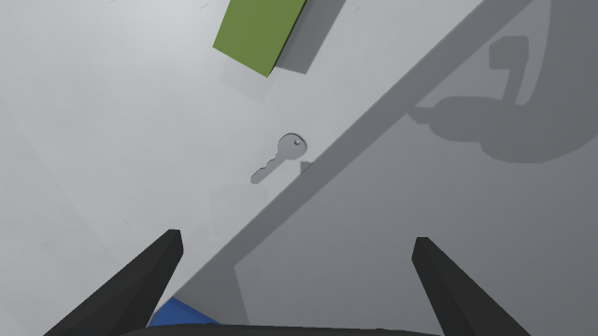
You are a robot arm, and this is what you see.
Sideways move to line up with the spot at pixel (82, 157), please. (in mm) My estimate is 163 millimeters to the left.
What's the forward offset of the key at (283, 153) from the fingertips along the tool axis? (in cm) About 10.2 centimeters, forward only.
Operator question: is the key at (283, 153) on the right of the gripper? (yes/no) no
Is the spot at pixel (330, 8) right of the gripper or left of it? Right, I think.
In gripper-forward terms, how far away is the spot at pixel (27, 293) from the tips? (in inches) It's 4.3 inches.
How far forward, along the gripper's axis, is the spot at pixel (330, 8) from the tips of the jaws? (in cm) Roughly 10.2 centimeters.
